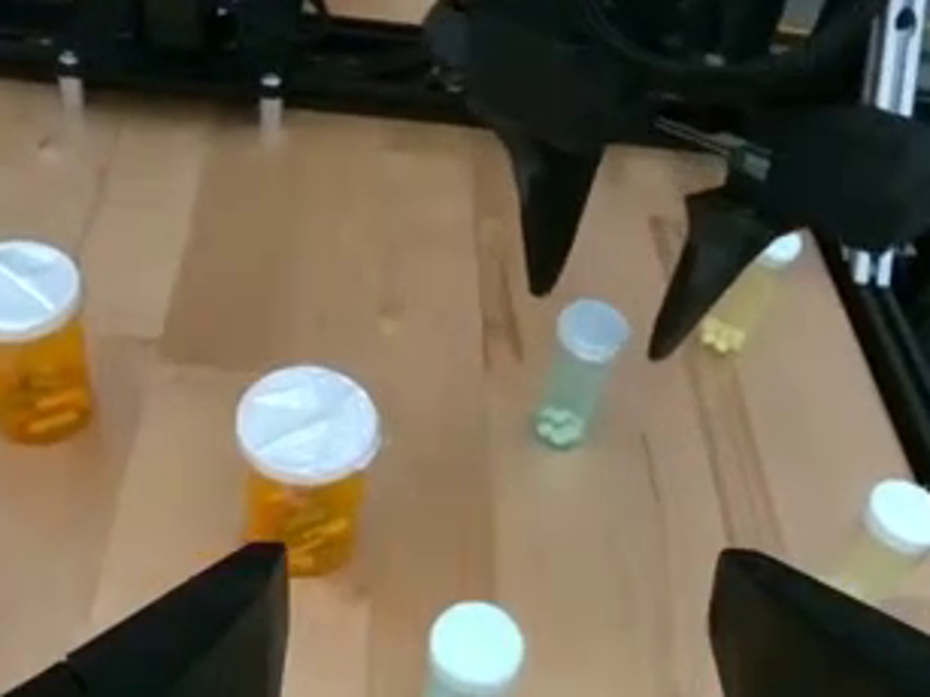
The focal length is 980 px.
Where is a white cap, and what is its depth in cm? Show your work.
Pixel: (307, 416)
Edge pixels: (237, 425), (377, 425)
Size in pixels = 377 − 237 = 140 px
True size ≈ 4.4 cm
Distance from the camera = focal length × true size ÷ size in pixels = 980 × 4.4 ÷ 140 = 30.8 cm
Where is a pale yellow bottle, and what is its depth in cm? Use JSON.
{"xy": [907, 522], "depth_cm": 32.7}
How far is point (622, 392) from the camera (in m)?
0.439
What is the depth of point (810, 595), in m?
0.091
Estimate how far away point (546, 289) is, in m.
0.387
